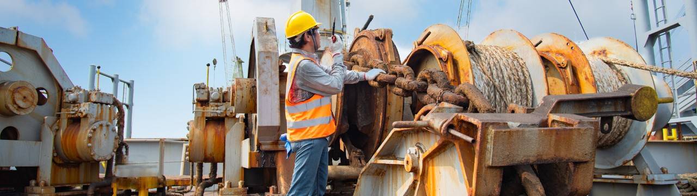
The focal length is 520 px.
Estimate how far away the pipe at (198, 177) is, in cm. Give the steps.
Edge pixels: (197, 162), (197, 191)
Actual size ≈ 39.6 cm
Apparent size = 191 − 162 = 29 px
Depth = focal length × actual size / apparent size = 520 × 39.6 / 29 = 710.1 cm
